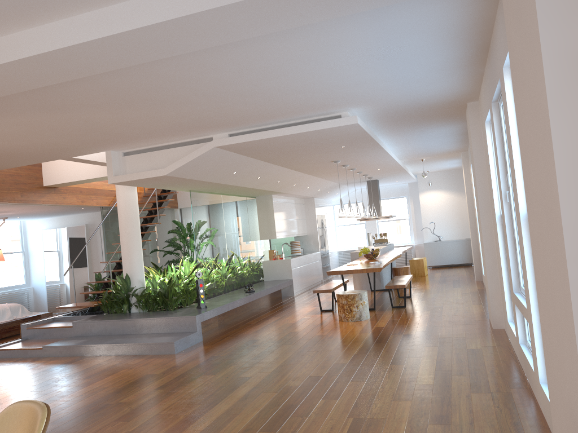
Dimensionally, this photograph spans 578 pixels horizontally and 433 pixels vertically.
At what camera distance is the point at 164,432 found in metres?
3.67

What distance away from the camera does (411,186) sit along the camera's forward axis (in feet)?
49.4

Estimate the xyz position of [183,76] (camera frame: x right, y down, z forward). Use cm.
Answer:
(-86, -113, 405)

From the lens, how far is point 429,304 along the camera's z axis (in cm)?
805

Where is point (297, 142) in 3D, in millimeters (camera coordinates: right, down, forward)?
(114, -958, 6507)

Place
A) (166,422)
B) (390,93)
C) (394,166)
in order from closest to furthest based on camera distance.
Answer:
(166,422) → (390,93) → (394,166)

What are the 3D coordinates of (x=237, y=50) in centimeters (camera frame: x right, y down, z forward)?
(-37, -119, 360)

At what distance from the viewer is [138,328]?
281 inches

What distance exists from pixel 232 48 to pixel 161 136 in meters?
2.83

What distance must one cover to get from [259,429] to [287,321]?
169 inches

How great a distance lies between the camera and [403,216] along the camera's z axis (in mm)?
15343

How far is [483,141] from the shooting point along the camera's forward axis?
5.87 m

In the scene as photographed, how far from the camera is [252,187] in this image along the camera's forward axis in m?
9.17

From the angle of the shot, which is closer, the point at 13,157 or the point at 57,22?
the point at 57,22

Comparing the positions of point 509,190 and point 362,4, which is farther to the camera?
point 509,190

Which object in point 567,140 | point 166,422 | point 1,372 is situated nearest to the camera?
point 567,140

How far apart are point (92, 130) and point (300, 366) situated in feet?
11.1

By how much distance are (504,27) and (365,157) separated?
5421mm

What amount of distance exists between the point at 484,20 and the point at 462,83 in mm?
1647

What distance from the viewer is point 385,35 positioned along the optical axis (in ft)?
11.8

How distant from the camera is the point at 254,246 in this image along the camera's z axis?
10.9m

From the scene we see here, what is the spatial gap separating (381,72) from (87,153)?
4199 millimetres

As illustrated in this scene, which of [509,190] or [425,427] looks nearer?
[425,427]
